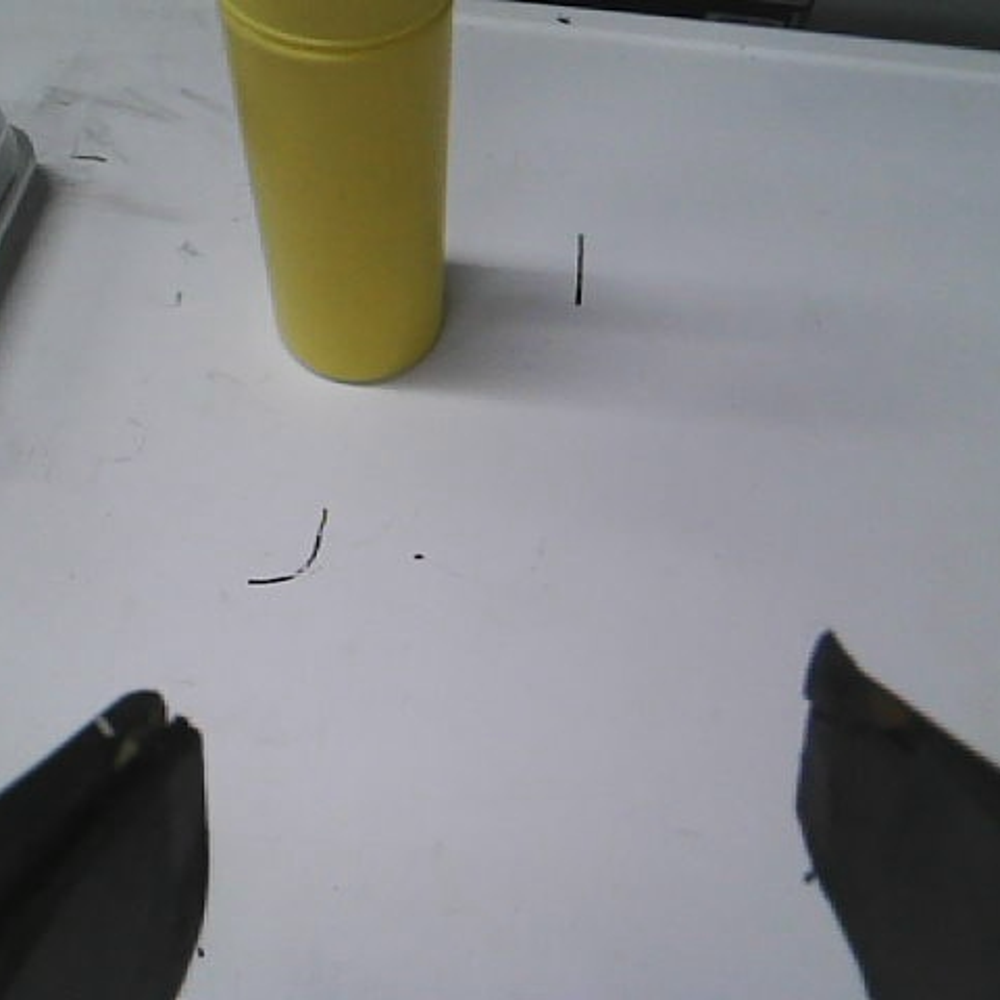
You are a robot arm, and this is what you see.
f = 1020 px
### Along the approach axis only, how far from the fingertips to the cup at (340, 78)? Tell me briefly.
About 7.3 in.

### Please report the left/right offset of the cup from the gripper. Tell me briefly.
Maybe 1.5 in to the left.

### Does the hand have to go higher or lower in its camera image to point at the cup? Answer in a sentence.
Go up.

